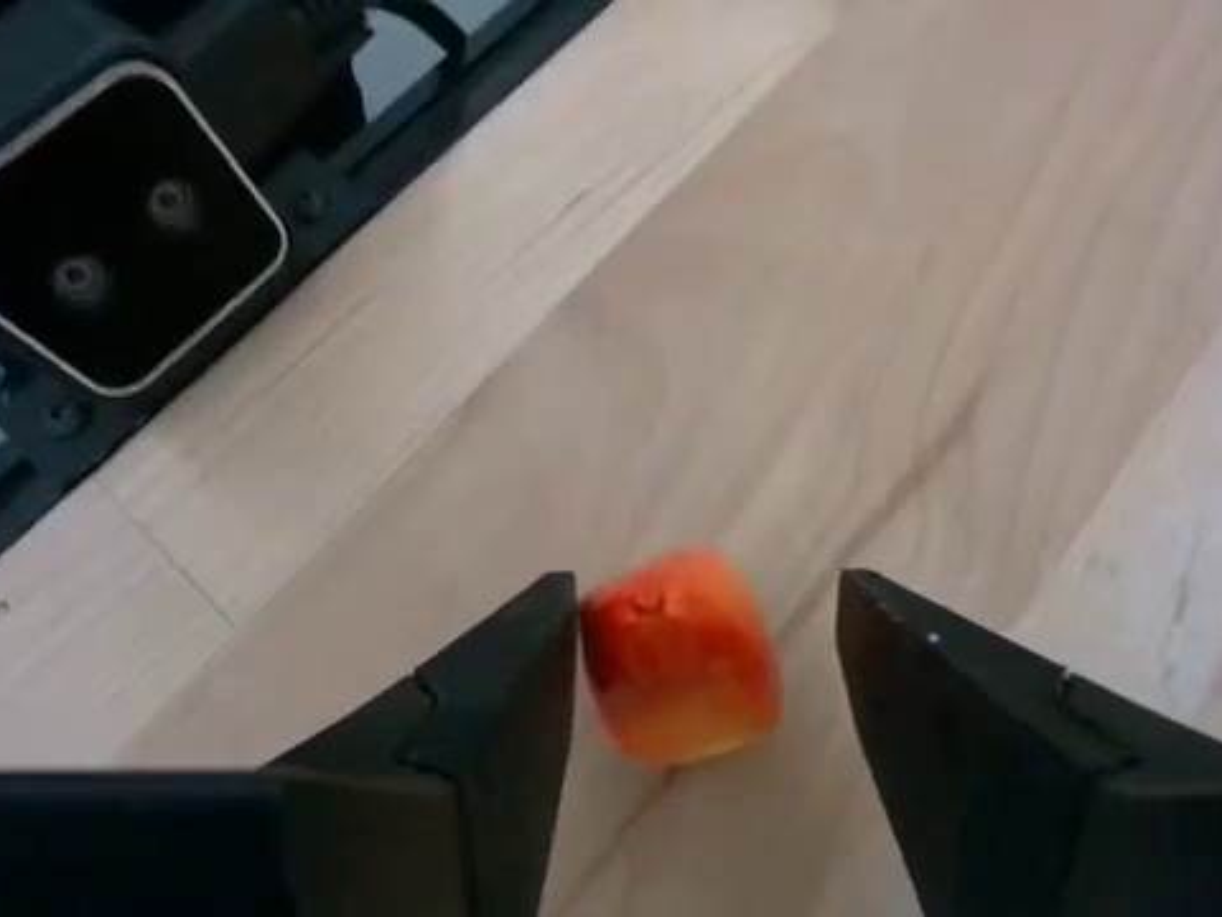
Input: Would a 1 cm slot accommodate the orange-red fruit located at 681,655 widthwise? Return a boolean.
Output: false
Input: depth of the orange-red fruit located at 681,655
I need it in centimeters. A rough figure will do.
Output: 10 cm
